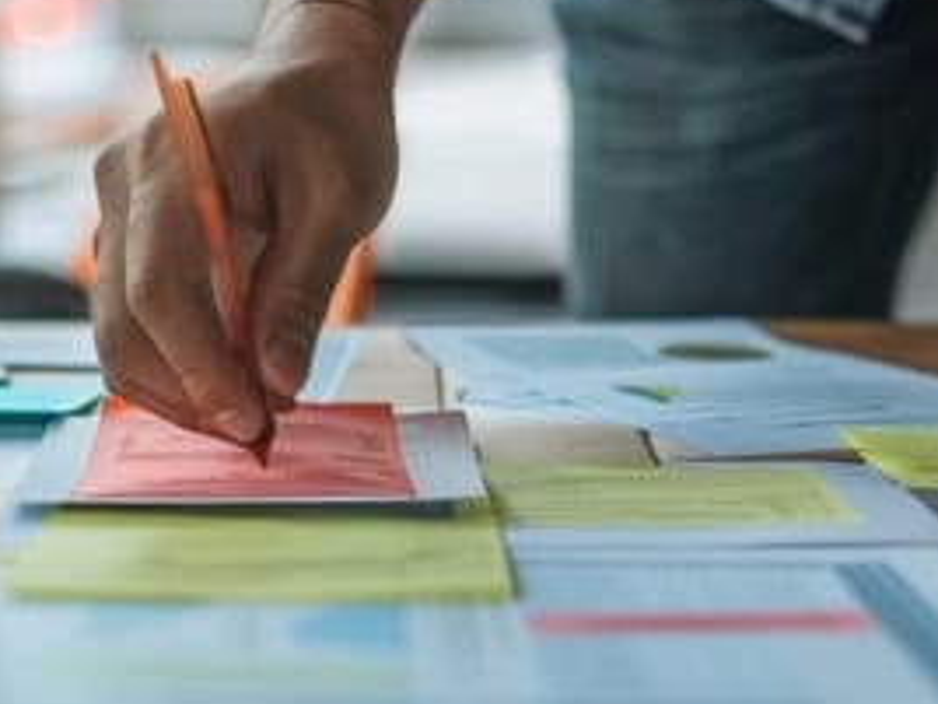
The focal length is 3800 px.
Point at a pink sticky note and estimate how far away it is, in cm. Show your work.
Position in the image: (236, 474)
Edges: (82, 467), (404, 457)
Size in pixels = √((404 - 82)² + (467 - 457)²) = 322 px
Real size ≈ 9.2 cm
Depth = focal length × real size / size in pixels = 3800 × 9.2 / 322 = 108.6 cm
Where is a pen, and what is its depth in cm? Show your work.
Position in the image: (211, 225)
Edges: (155, 50), (267, 464)
Size in pixels = √((267 - 155)² + (464 - 50)²) = 429 px
Real size ≈ 12.0 cm
Depth = focal length × real size / size in pixels = 3800 × 12.0 / 429 = 106.3 cm
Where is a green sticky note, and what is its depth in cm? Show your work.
Position in the image: (264, 558)
Edges: (19, 558), (505, 558)
Size in pixels = 505 - 19 = 486 px
Real size ≈ 12.2 cm
Depth = focal length × real size / size in pixels = 3800 × 12.2 / 486 = 95.4 cm
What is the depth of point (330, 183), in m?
1.106
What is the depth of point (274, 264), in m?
1.093
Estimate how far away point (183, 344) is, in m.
1.052
